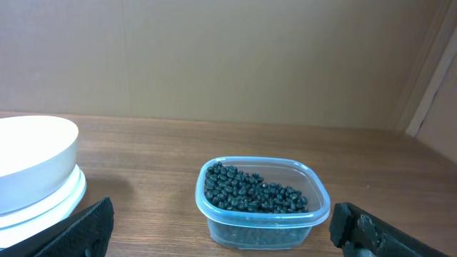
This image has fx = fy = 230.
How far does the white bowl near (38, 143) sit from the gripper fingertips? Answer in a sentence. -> The gap from the gripper tips to the white bowl near (38, 143) is around 393 mm.
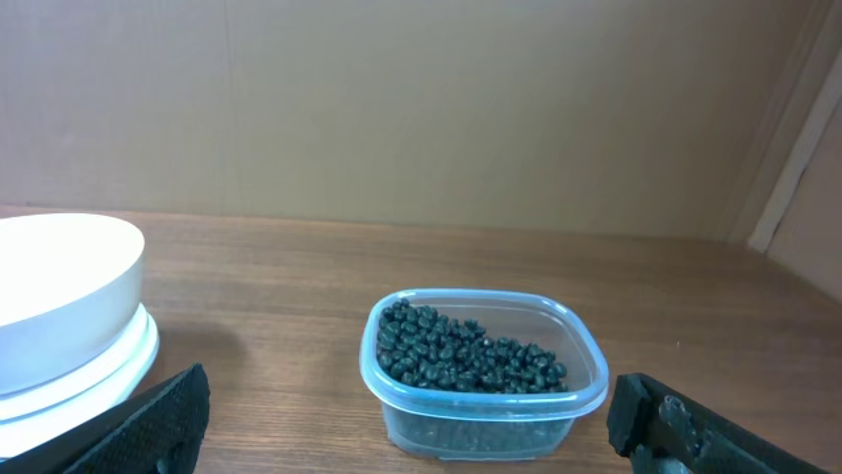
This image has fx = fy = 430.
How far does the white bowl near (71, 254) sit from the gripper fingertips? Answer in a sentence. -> The gap from the gripper tips to the white bowl near (71, 254) is around 393 mm.
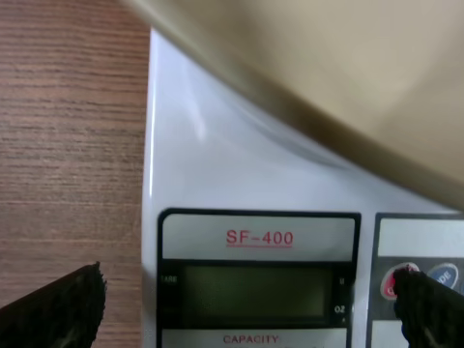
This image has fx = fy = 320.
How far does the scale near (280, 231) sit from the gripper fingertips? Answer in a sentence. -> The gap from the gripper tips to the scale near (280, 231) is around 20 mm.
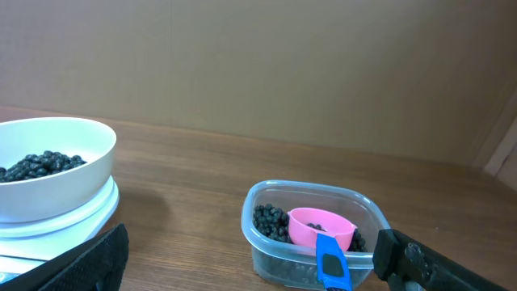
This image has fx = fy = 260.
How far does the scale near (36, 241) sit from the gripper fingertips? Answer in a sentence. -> The gap from the gripper tips to the scale near (36, 241) is around 297 mm.
